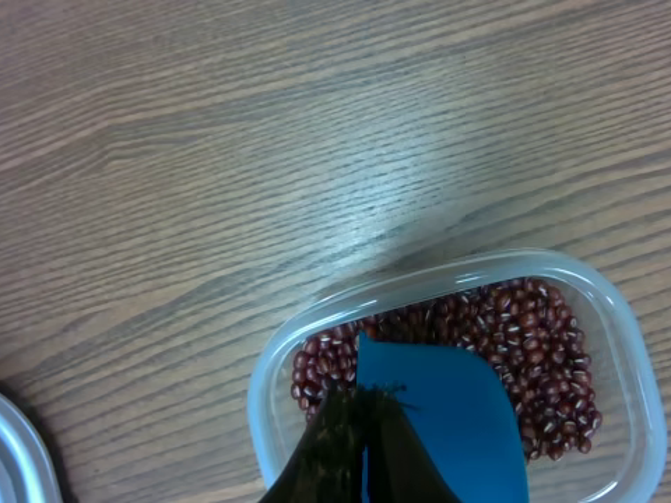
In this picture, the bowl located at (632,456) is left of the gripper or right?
right
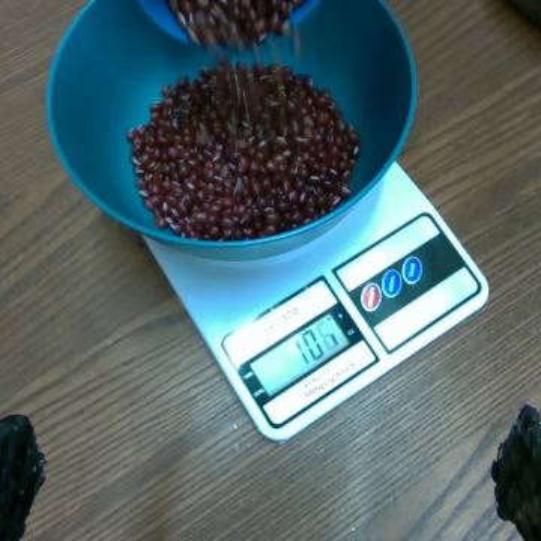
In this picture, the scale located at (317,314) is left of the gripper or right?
right
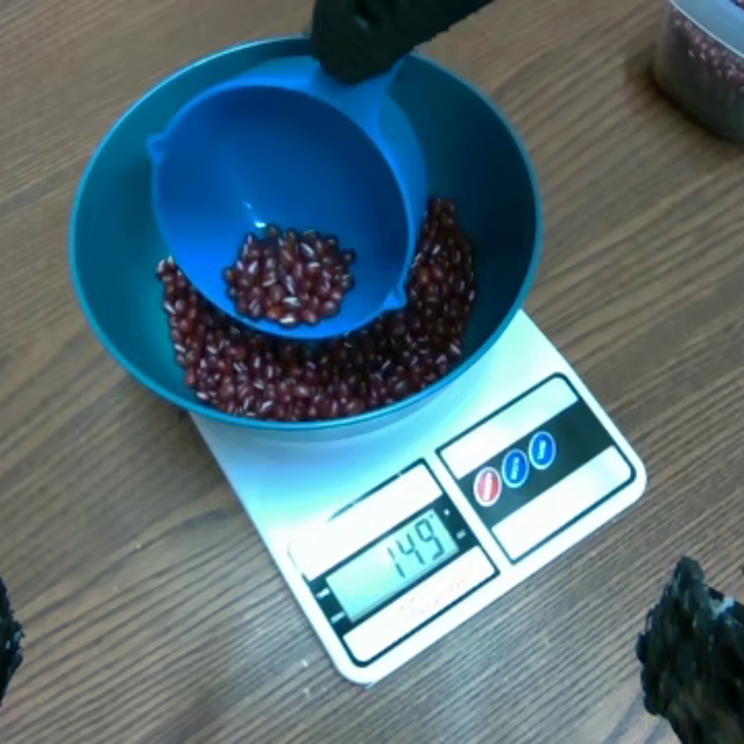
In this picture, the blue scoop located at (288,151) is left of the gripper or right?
left
